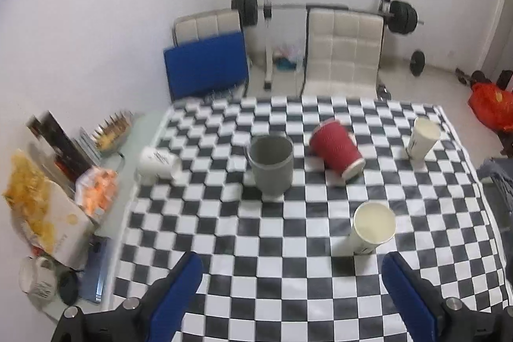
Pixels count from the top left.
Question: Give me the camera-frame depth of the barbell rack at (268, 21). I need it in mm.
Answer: 1736 mm.

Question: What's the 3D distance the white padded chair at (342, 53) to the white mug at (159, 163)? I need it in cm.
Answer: 110.9 cm.

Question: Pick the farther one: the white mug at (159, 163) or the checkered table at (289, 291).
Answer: The white mug.

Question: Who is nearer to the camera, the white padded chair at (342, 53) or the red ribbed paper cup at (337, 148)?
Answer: The red ribbed paper cup.

